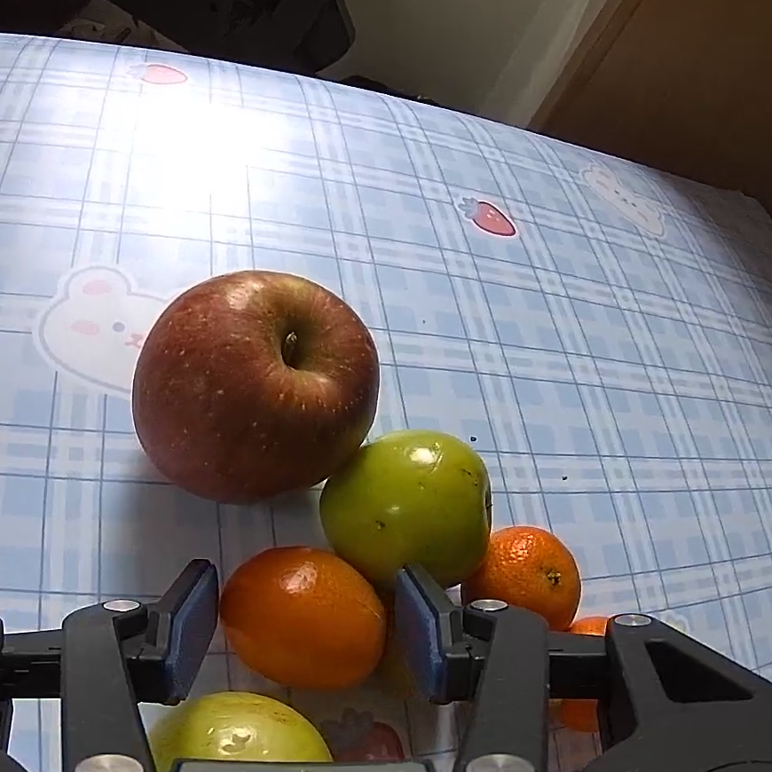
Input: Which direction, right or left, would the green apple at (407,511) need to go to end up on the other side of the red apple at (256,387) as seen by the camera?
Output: left
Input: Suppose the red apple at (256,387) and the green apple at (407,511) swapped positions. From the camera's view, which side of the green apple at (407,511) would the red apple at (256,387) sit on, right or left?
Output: right
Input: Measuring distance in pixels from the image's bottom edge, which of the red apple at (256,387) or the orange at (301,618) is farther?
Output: the red apple
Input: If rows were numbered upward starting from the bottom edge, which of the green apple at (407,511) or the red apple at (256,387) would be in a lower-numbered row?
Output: the green apple
